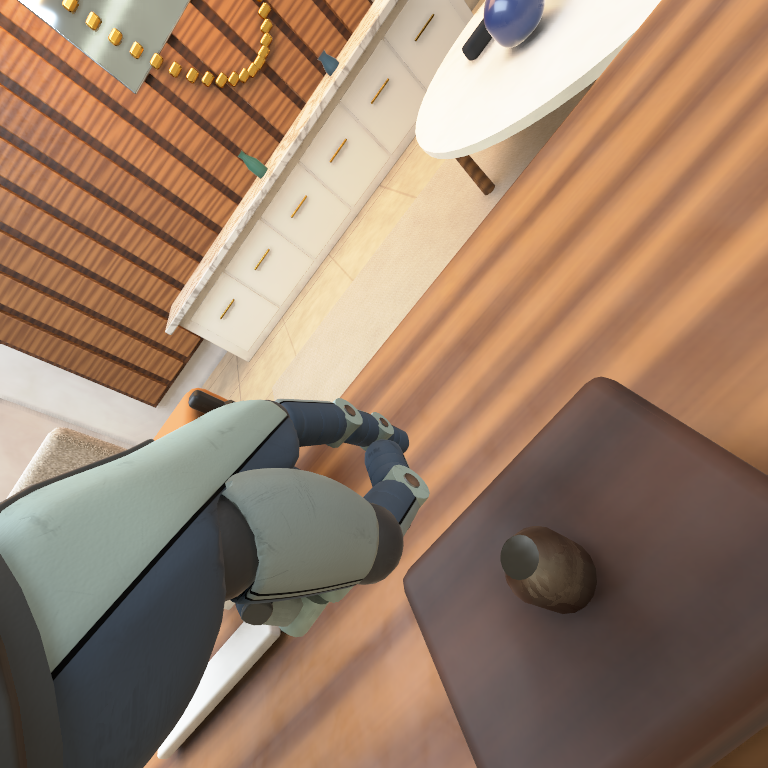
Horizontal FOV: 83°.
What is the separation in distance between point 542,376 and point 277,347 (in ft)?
9.561

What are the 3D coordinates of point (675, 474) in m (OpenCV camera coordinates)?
(0.091, 0.028, 0.134)

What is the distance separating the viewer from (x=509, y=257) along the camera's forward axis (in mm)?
365

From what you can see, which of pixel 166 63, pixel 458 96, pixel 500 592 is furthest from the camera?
pixel 166 63

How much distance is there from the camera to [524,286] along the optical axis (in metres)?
0.335

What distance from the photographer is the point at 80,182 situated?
299.9 cm

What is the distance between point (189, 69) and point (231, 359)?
209.7 cm

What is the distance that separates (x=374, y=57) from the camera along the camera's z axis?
104.69 inches

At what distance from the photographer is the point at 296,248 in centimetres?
306.1

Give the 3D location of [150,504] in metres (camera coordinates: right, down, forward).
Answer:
(-0.035, 0.018, 0.065)

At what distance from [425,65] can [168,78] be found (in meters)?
1.703

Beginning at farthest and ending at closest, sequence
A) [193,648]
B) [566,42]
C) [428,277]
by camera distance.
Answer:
[428,277]
[566,42]
[193,648]

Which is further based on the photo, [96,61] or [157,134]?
[157,134]

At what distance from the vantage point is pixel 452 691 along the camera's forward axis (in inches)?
6.08

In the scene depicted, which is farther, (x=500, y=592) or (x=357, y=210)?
(x=357, y=210)

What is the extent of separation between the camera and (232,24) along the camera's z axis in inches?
111.05

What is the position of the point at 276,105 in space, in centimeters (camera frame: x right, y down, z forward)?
(-78.1, -202.2, 311.0)

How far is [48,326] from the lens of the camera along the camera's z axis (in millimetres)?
3365

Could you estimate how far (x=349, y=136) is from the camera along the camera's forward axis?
9.271 feet

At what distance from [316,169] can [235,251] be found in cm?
77.7

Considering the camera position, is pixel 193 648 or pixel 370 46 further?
pixel 370 46

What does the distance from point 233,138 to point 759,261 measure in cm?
361.7

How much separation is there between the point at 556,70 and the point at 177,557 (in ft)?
4.819
